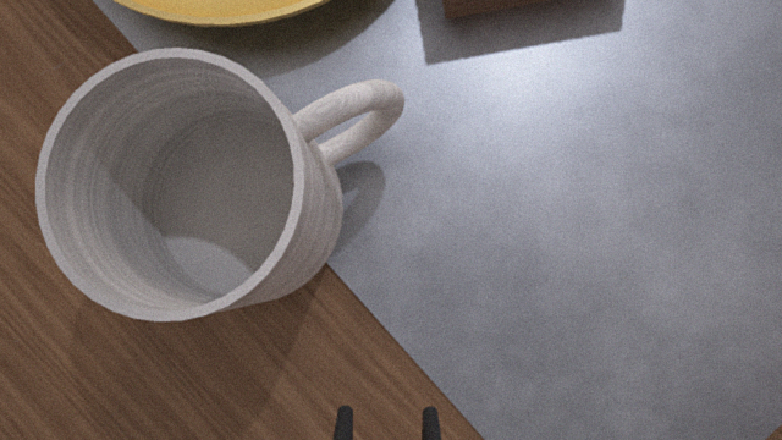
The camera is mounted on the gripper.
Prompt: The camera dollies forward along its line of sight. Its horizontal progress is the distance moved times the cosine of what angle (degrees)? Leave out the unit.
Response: 84

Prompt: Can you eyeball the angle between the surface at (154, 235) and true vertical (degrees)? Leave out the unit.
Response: 0

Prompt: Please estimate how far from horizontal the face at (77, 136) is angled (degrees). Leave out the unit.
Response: 90

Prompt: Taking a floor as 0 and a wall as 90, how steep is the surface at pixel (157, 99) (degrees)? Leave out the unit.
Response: 90

